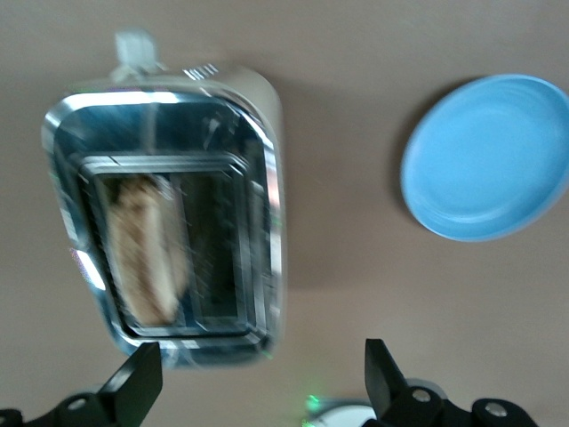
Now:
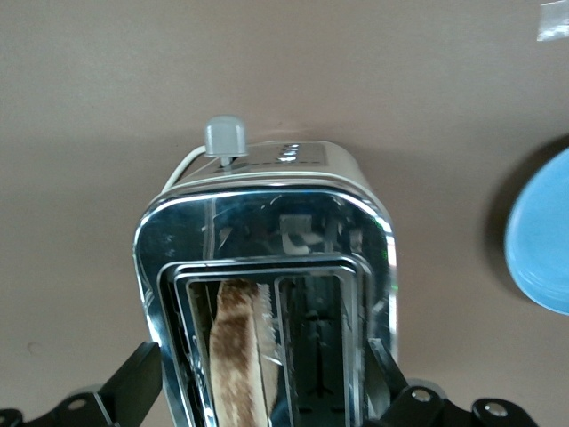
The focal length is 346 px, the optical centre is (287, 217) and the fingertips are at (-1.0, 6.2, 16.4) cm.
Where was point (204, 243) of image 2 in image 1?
[109, 139]
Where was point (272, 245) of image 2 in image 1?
[169, 145]
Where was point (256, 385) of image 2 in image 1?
[155, 259]
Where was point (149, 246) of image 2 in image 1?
[59, 140]
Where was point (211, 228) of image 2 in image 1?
[114, 124]
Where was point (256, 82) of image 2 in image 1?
[182, 3]
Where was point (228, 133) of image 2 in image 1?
[136, 44]
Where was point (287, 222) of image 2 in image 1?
[181, 124]
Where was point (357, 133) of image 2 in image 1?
[280, 64]
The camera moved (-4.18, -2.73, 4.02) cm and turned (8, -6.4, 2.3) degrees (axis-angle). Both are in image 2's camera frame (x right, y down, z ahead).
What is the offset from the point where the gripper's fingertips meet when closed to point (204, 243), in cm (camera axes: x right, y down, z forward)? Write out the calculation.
Match in image 1: (109, 139)
Lens distortion: small
Corrected for the turn = (109, 139) rotated by (-8, 6.4, -2.3) degrees = (156, 197)
Parallax in x = 156 - 204 = -48 px
Pixels from centre = 156 - 287 = -131 px
Depth = (focal length * move right - pixels from centre * move ahead) / parallax = (346 * (-4.18) - (-131) * 4.02) / (-48) = (-1446.28 - (-526.62)) / (-48) = -919.66 / (-48) = 19.2 cm
Right of the camera = (x - centre x) * depth / focal length = (204 - 287) * 19.2 / 346 = -4.6 cm
Down from the camera = (y - centre y) * depth / focal length = (243 - 217) * 19.2 / 346 = 1.4 cm
Offset = (right, down, depth) - fingertips = (-4.6, 1.4, 19.2) - (-1.0, 6.2, 16.4) = (-3.6, -4.8, 2.8) cm
Between the fingers? no
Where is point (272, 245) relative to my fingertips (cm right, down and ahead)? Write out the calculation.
Match in image 1: (169, 145)
Lens distortion: small
Corrected for the turn = (169, 145) rotated by (-8, 6.4, -2.3) degrees = (211, 200)
Parallax in x = 211 - 272 = -61 px
Pixels from centre = 211 - 287 = -76 px
Depth = (focal length * move right - pixels from centre * move ahead) / parallax = (346 * (-4.18) - (-76) * 4.02) / (-61) = (-1446.28 - (-305.52)) / (-61) = -1140.76 / (-61) = 18.7 cm
Right of the camera = (x - centre x) * depth / focal length = (272 - 287) * 18.7 / 346 = -0.8 cm
Down from the camera = (y - centre y) * depth / focal length = (245 - 217) * 18.7 / 346 = 1.5 cm
Offset = (right, down, depth) - fingertips = (-0.8, 1.5, 18.7) - (-1.0, 6.2, 16.4) = (0.2, -4.7, 2.3) cm
Between the fingers? no
